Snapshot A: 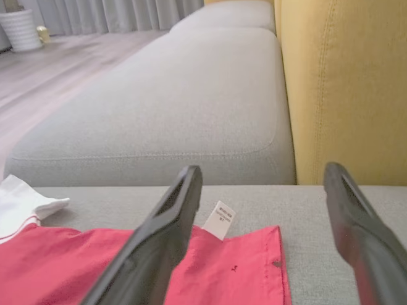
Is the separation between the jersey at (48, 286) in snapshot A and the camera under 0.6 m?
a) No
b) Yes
b
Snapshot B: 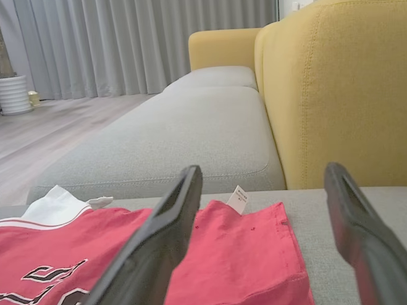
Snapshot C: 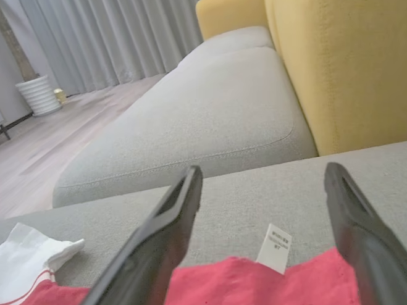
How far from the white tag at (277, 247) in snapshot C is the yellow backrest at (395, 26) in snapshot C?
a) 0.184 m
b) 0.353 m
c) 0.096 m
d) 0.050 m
b
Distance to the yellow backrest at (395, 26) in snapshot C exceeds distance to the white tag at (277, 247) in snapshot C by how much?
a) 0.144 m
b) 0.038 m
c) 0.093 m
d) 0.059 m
a
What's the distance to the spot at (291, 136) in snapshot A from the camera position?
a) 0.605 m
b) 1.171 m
a
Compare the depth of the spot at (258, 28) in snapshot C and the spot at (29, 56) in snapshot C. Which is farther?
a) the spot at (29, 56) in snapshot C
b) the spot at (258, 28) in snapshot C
a
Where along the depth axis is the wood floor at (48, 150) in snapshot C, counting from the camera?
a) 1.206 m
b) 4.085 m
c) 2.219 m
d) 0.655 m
c
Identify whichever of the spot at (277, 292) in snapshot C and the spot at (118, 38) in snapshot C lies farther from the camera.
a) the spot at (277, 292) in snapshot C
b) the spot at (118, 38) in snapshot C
b
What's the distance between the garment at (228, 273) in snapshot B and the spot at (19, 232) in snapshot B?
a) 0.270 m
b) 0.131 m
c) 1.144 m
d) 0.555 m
a
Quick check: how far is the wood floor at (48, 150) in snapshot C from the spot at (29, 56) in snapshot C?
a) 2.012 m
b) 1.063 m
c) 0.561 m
a
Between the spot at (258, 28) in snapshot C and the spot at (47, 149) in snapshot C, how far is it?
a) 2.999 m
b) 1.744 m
b
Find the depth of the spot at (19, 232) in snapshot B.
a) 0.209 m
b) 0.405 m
b
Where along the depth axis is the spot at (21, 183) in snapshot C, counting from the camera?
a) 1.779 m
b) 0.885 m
a
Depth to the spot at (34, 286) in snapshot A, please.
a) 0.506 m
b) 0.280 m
b
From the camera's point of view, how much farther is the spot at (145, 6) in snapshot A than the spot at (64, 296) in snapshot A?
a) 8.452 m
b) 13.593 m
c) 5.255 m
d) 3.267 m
d
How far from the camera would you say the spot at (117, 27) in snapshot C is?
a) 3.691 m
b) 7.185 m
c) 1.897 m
a
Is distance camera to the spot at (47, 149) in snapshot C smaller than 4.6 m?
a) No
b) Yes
b
